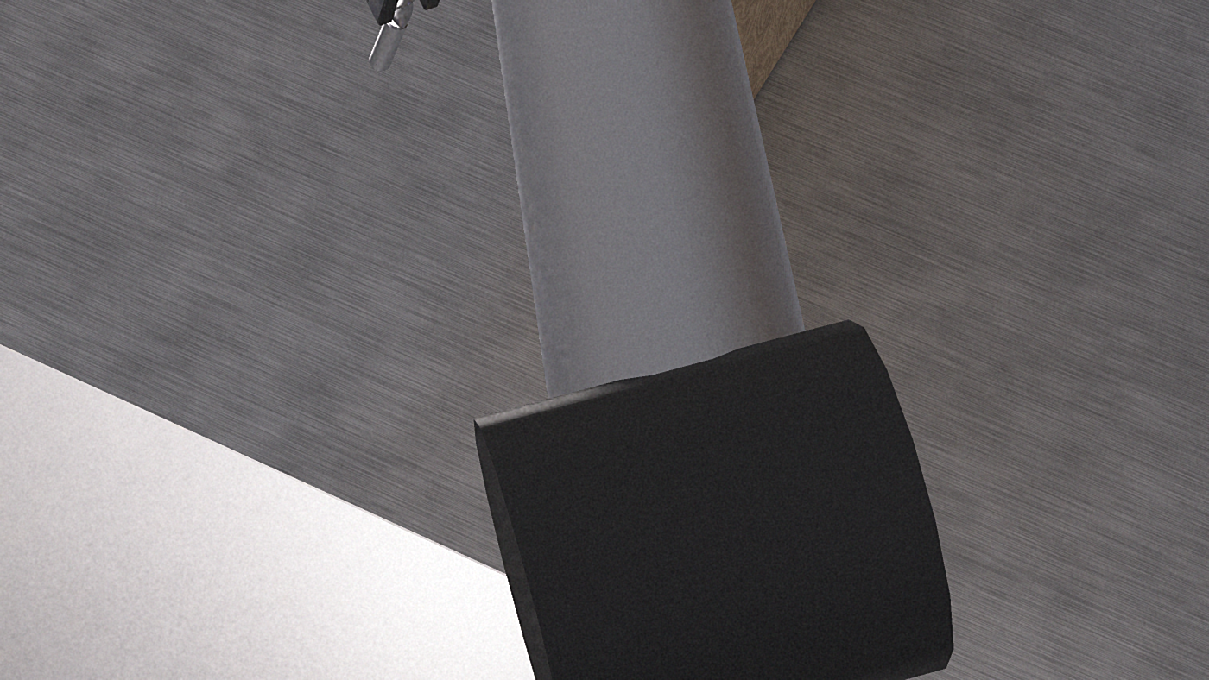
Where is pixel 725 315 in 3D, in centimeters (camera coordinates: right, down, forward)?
(2.8, -0.6, 85.2)

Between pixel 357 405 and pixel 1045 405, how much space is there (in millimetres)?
507

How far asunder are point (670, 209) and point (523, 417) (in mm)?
83

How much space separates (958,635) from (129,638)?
1100 mm

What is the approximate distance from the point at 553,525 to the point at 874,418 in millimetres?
75

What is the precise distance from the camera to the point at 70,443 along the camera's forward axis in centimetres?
162.7

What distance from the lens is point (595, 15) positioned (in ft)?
3.078

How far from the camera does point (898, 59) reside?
2840 mm

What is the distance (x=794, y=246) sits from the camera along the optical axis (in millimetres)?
2754

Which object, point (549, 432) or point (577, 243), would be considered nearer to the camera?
point (549, 432)

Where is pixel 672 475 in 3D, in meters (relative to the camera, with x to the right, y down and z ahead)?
(0.015, 0.030, 0.801)

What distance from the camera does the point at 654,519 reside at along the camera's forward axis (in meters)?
0.797

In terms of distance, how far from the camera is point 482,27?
9.449 feet

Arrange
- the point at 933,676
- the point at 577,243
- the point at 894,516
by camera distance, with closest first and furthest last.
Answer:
the point at 894,516, the point at 577,243, the point at 933,676

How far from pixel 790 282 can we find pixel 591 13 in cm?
9.8

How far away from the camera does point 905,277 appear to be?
2.733 metres

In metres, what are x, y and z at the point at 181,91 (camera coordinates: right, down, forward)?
(-0.332, -0.196, 2.864)

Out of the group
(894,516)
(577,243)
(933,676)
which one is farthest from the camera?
(933,676)

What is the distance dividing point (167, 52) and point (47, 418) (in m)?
1.281

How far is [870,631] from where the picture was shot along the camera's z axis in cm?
80.9

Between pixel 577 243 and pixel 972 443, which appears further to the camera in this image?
pixel 972 443

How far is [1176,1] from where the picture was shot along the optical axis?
9.366ft
